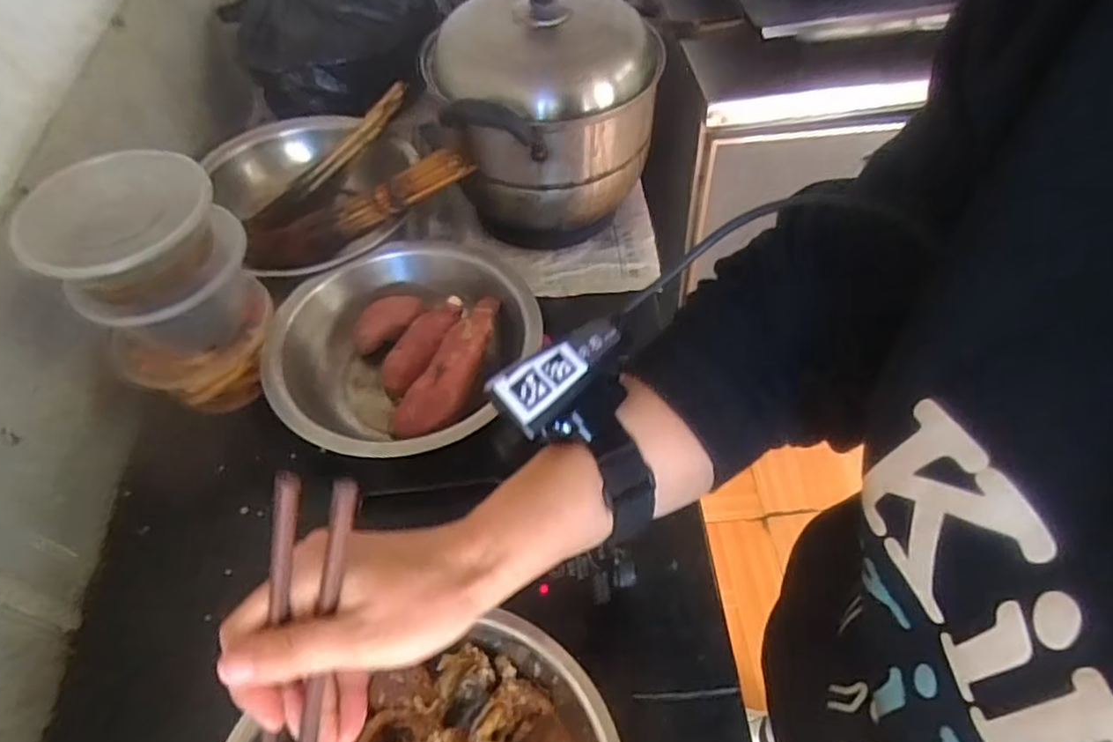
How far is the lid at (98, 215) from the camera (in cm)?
51.3
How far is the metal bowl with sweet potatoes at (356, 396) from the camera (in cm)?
66.0
